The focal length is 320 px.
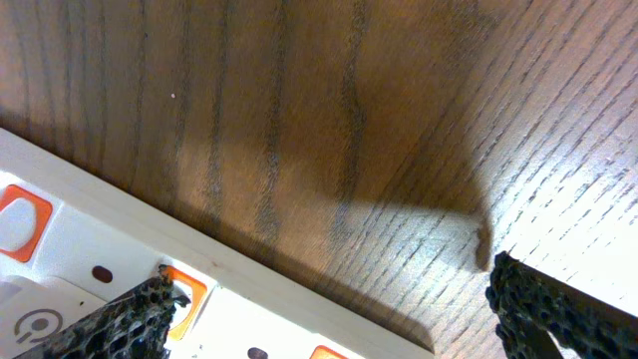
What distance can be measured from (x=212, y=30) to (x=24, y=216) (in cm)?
8.4

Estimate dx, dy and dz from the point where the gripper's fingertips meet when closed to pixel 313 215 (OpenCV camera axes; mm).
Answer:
(-1, -22, 13)

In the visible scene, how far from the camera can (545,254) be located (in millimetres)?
98

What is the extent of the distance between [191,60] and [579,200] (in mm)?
119

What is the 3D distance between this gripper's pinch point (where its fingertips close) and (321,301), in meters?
0.02

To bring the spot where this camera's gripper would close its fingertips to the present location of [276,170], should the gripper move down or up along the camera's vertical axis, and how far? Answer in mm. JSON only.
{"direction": "up", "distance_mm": 37}

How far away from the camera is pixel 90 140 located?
0.369 ft

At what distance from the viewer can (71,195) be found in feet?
0.34

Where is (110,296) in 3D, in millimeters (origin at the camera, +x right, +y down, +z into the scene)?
(-65, 38, 102)

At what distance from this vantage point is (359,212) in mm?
104

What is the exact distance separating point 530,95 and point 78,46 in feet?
0.43

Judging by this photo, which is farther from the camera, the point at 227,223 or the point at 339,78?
the point at 227,223

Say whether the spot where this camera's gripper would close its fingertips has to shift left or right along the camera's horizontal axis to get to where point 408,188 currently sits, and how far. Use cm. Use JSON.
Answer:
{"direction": "right", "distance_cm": 2.8}

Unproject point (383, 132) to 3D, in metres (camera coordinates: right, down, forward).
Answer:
(0.019, -0.013, 0.093)

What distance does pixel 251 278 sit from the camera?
0.354ft

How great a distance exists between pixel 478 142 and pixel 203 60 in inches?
3.23

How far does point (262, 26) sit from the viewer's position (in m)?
0.09

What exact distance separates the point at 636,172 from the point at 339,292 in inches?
3.68

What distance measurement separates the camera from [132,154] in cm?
11.2

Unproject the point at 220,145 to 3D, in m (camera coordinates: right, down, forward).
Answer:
(-0.031, -0.011, 0.104)

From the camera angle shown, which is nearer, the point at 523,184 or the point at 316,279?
the point at 523,184

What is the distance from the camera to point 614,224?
0.298ft

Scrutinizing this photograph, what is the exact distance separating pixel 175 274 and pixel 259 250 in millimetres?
29

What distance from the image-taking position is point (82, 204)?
10.2cm

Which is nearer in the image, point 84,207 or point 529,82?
point 529,82
